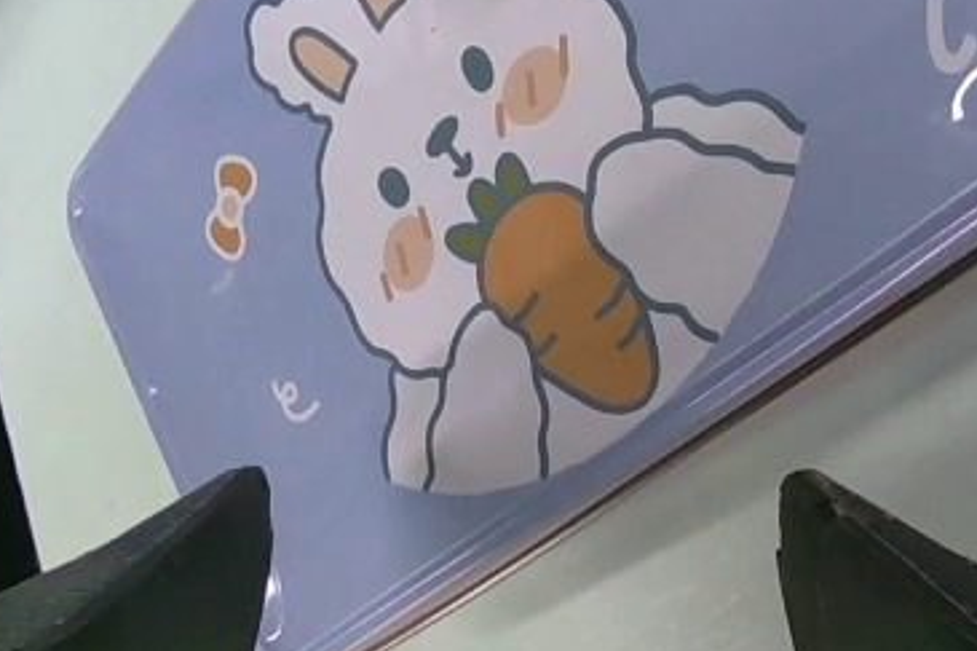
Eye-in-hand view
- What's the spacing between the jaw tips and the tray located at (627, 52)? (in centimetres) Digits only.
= 6.5
